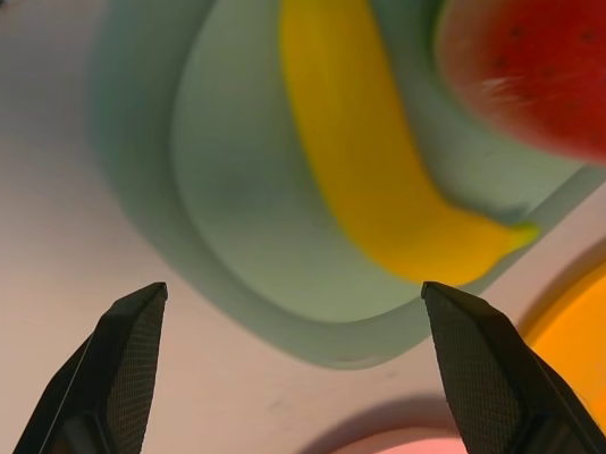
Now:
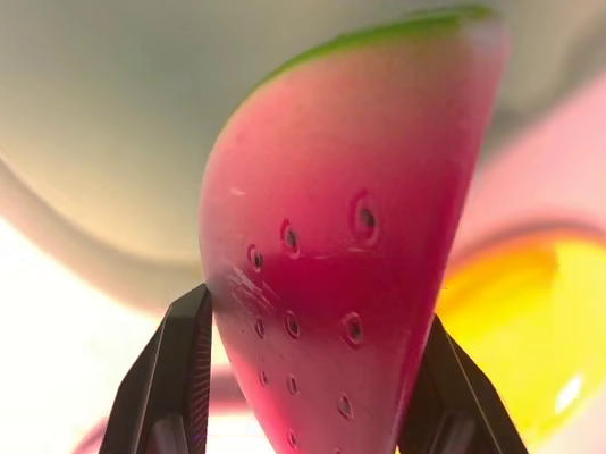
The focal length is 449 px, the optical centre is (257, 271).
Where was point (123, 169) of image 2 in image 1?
[291, 262]
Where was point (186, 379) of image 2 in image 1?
on the gripper
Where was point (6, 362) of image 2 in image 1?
[182, 447]
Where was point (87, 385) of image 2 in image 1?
out of view
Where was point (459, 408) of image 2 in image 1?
on the gripper
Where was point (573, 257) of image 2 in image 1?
out of view
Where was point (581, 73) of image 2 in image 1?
out of view
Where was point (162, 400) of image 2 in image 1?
on the gripper
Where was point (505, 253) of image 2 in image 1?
out of view
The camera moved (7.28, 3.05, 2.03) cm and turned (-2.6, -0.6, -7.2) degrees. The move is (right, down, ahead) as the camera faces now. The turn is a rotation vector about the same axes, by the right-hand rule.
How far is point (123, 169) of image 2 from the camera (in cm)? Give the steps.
Match in image 1: (291, 262)
Lens distortion: small
With the camera's turn undone = (291, 262) rotated by (2.6, 0.6, 7.2) degrees = (298, 246)
Disparity in x = 298 - 123 = 175 px
Pixels from centre = 298 - 257 = 41 px
Depth = (focal length · move right - pixels from centre · move ahead) / disparity = (449 · 7.28 - 41 · 2.03) / 175 = (3268.72 - 83.23) / 175 = 3185.49 / 175 = 18.2 cm
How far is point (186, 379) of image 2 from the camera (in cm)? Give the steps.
Match in image 1: it moves with the camera, so can't triangulate
Depth ≈ 8.8 cm
